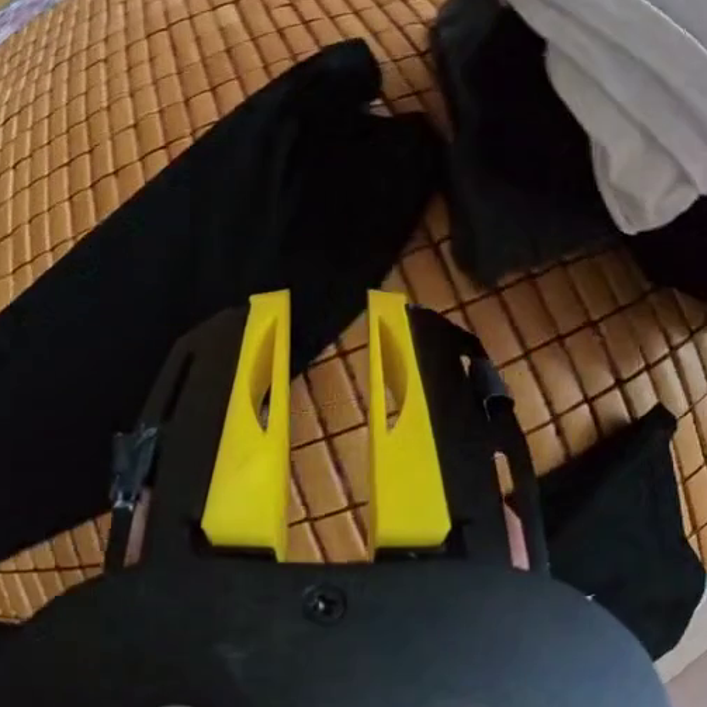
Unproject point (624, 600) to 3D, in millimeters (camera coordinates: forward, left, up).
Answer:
(179, -158, -149)

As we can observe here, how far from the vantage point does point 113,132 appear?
0.249m

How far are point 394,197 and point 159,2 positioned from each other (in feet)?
1.167

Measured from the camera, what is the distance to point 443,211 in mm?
219

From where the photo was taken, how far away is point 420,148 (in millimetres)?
217

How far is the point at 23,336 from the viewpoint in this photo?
0.222 metres

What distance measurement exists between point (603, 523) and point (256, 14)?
1.478ft

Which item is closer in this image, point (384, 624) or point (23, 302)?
point (384, 624)

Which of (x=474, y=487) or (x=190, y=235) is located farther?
(x=190, y=235)

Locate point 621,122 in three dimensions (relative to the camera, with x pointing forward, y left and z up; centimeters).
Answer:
(11.3, -10.3, 8.1)

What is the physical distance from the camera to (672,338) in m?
0.202

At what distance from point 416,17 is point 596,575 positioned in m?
0.411

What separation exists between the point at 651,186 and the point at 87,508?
33.5 centimetres

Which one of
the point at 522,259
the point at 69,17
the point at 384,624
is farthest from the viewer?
the point at 69,17

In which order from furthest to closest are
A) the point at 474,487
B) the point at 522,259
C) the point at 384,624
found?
the point at 522,259, the point at 474,487, the point at 384,624

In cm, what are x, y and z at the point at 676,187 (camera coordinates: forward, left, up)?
(11.6, -12.8, 5.9)

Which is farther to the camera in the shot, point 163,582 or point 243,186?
point 243,186

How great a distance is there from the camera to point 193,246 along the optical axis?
0.221 m

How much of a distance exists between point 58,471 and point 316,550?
0.168 m

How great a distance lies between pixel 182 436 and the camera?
0.244 ft

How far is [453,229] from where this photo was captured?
212 mm

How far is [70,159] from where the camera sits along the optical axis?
250 mm

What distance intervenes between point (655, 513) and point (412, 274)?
202mm
